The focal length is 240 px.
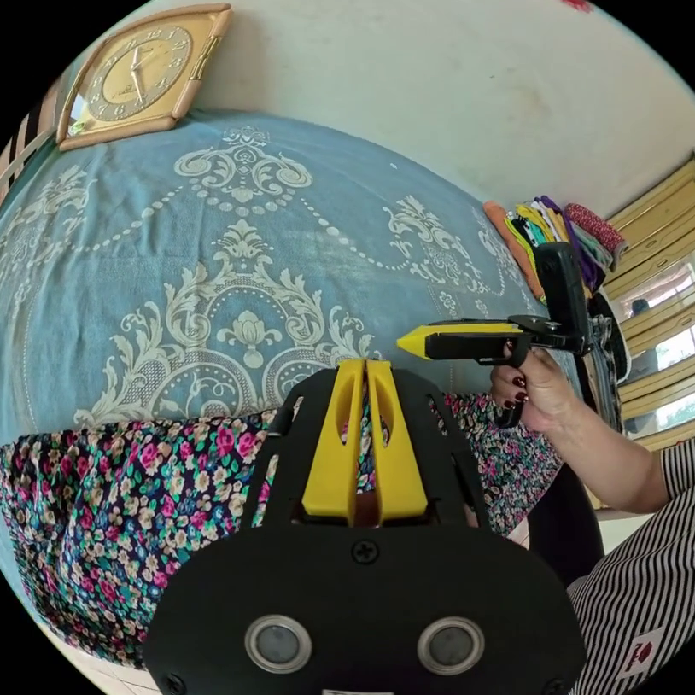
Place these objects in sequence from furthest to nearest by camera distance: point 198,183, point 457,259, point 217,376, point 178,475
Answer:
point 457,259, point 198,183, point 217,376, point 178,475

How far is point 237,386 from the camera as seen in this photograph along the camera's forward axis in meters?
0.22

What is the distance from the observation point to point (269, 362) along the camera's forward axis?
9.68 inches

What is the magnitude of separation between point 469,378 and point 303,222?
364 millimetres

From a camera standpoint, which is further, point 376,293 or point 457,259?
point 457,259

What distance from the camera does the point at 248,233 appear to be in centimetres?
29.7

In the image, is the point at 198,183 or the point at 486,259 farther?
the point at 486,259

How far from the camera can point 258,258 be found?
0.29 meters

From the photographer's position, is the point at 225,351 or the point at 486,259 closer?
the point at 225,351

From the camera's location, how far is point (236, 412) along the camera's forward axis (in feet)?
0.70

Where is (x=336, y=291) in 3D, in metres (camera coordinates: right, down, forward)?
(-0.015, -0.075, 0.320)

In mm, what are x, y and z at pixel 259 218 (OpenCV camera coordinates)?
(-130, -189, 315)

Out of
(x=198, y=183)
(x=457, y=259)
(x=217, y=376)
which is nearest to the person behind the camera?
(x=217, y=376)

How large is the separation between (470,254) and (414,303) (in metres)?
0.33

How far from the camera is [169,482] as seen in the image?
146 mm

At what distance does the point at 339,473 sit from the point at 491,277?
0.67 meters

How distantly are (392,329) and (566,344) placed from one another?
0.22m

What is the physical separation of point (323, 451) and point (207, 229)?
330 mm

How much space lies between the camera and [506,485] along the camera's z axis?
0.29 m

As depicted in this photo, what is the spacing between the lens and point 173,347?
0.21 meters

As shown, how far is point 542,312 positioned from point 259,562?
96.2 cm

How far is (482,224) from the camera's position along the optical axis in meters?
0.72

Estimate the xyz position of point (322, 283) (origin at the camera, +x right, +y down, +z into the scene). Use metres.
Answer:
(-0.034, -0.086, 0.315)
